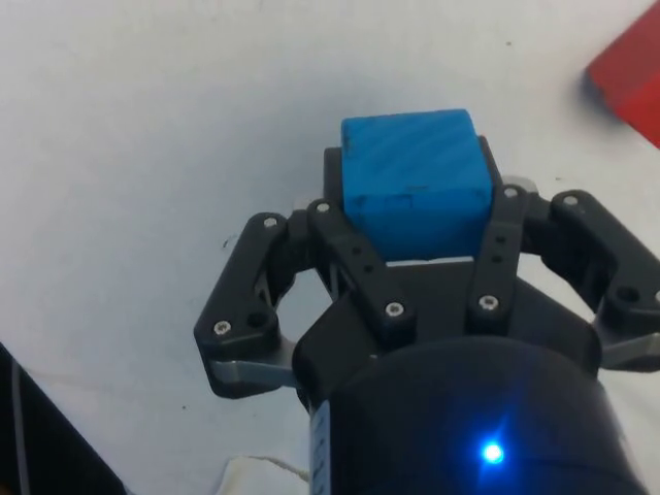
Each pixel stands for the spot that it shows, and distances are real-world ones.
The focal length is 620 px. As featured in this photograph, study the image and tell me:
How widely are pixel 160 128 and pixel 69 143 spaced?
0.061 metres

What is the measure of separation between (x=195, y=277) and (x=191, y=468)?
278mm

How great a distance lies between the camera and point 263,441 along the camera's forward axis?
617 mm

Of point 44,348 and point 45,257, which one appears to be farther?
point 44,348

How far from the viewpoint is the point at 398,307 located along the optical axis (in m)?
0.141

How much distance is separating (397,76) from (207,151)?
12.7 centimetres

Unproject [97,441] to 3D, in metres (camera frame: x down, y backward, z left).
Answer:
(0.183, -0.631, 0.234)

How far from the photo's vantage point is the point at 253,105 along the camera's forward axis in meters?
0.374

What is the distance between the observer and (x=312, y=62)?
355mm

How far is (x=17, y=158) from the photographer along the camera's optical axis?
0.409 metres

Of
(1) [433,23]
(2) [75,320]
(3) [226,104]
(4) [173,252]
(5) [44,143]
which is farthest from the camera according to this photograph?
(2) [75,320]

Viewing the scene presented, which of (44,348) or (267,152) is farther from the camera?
(44,348)

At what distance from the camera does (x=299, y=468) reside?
0.642 meters

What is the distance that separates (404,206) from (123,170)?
275 millimetres

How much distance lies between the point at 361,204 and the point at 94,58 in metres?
0.243

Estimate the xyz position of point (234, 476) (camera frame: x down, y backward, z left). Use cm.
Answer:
(22.4, -64.7, 10.0)

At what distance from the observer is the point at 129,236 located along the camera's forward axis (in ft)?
1.473

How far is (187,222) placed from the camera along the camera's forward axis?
437 millimetres

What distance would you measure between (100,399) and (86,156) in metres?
0.271

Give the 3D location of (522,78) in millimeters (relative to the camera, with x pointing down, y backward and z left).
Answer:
(-101, -355, -107)

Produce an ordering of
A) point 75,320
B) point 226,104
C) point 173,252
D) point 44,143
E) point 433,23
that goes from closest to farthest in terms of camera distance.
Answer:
point 433,23 → point 226,104 → point 44,143 → point 173,252 → point 75,320

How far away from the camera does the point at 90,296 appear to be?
492 millimetres
